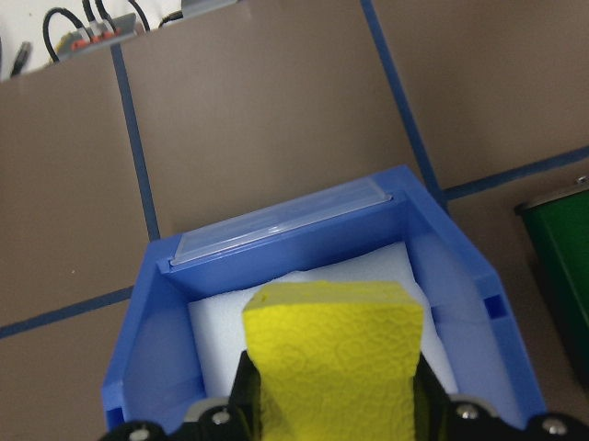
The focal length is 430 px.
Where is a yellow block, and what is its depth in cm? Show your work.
Location: (334, 346)
Opposite edges: (252, 361), (417, 361)
Apparent span = 417 − 252 = 165 px
Real span ≈ 5.4 cm
Distance from the camera = focal length × real span / apparent span = 430 × 5.4 / 165 = 14.1 cm
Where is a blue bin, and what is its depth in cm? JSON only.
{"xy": [328, 227], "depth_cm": 29.1}
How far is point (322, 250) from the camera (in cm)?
31.0
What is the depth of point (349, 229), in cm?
29.7
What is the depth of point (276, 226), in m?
0.29
